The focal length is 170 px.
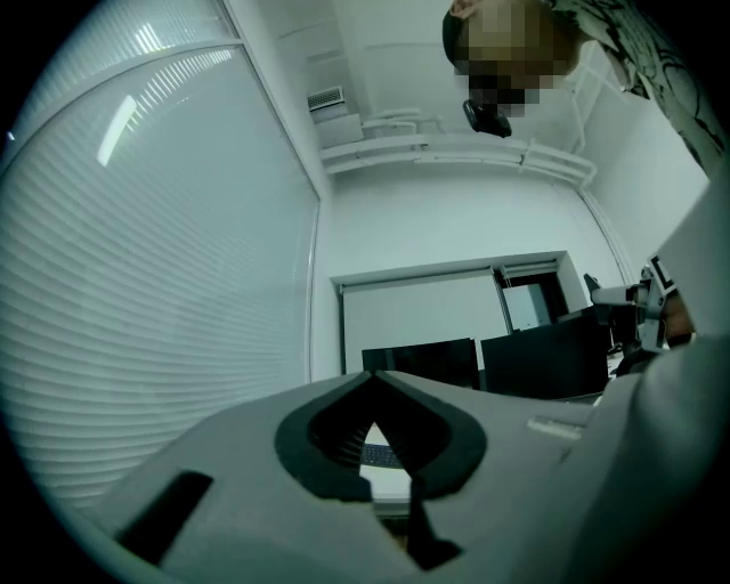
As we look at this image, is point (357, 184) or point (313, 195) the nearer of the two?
point (313, 195)

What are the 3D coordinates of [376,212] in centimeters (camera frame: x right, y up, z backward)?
(7.4, 68.7, -144.3)

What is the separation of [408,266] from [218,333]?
1.128 metres

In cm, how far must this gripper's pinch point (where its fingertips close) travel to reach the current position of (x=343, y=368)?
133.6

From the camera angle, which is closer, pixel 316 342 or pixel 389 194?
pixel 316 342

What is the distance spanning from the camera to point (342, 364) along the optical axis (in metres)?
1.303

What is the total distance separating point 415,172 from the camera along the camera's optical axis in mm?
1585

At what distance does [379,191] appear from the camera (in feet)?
5.075

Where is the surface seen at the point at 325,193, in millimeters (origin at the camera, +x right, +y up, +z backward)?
(-374, 846, -1360)

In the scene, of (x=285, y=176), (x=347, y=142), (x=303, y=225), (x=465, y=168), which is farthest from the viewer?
(x=465, y=168)

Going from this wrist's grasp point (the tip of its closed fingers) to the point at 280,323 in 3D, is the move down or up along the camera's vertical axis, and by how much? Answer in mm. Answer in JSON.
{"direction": "down", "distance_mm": 89}

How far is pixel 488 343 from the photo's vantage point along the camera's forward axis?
718 mm

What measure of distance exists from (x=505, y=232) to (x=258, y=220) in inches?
67.59

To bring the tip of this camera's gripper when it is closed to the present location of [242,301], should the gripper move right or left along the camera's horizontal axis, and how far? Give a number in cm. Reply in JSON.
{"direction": "left", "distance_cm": 42.9}

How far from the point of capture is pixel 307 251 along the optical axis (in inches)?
39.95

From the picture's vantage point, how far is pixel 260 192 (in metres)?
0.602

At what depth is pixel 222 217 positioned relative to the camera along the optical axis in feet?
1.403

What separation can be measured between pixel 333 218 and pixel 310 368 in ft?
4.156

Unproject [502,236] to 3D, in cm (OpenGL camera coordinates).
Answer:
(110.1, 44.3, -117.6)

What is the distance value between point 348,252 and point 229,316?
100.5cm

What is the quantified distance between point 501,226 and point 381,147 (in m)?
1.221

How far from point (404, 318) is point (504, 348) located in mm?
689

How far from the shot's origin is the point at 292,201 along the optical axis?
86.5cm

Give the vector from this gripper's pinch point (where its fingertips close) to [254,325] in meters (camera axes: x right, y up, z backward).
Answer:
(-0.412, -0.072, -0.432)

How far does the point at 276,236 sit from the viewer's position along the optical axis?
716mm

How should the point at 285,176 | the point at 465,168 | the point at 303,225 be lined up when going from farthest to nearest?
the point at 465,168
the point at 303,225
the point at 285,176

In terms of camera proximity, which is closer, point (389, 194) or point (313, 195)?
point (313, 195)
